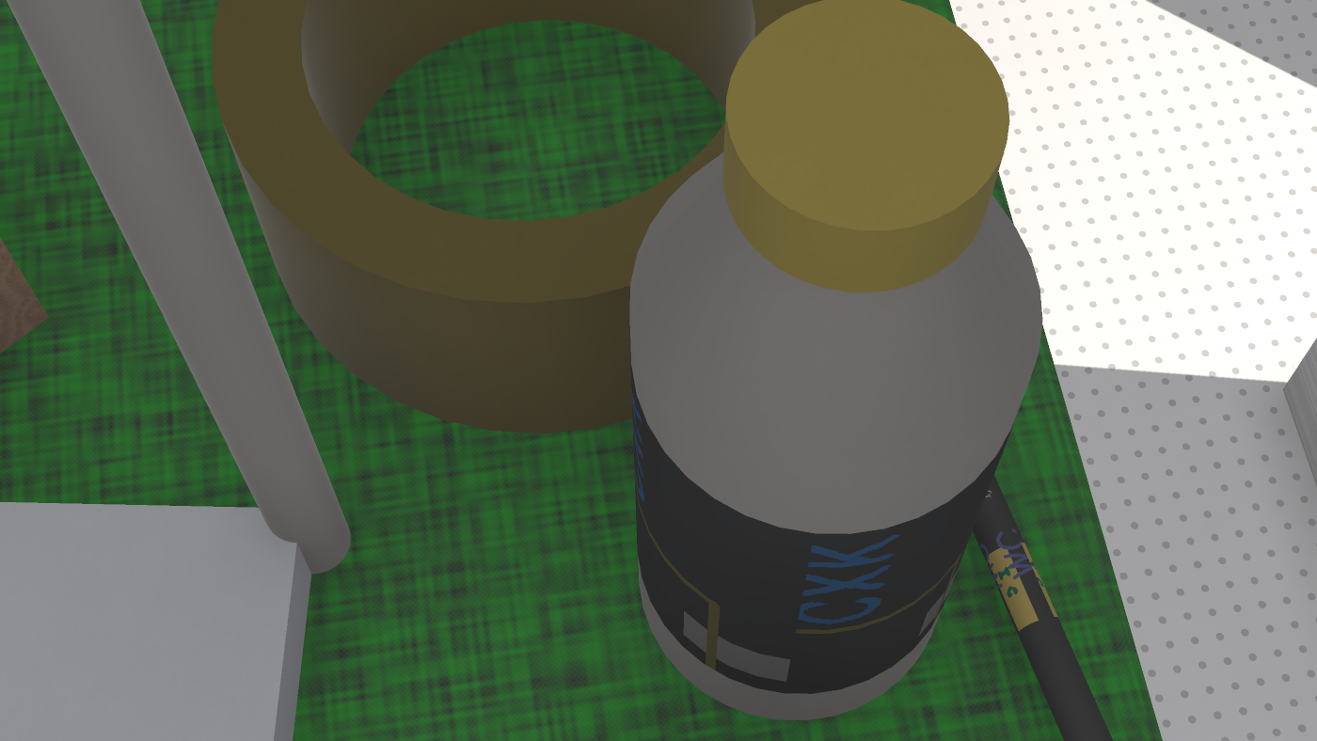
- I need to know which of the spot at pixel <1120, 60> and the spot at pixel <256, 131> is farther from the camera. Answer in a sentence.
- Depth comparison of the spot at pixel <1120, 60> and the spot at pixel <256, 131>: the farther is the spot at pixel <1120, 60>.
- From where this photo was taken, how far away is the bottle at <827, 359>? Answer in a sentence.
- The camera is separated from the bottle at <827, 359> by 21.4 cm.
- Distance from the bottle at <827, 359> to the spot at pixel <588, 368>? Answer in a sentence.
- The distance of the spot at pixel <588, 368> from the bottle at <827, 359> is about 10.5 cm.
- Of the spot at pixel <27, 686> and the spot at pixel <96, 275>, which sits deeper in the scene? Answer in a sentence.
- Seen from the camera, of the spot at pixel <27, 686> and the spot at pixel <96, 275> the further one is the spot at pixel <96, 275>.
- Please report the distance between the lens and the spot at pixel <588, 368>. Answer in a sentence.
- Measured from the camera, the spot at pixel <588, 368> is 31.5 cm away.
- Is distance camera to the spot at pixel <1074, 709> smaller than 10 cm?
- No
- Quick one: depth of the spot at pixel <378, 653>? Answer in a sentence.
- The estimated depth of the spot at pixel <378, 653> from the camera is 31.7 cm.
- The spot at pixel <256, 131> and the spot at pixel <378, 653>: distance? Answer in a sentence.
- Between the spot at pixel <256, 131> and the spot at pixel <378, 653>, the distance is 8.9 cm.
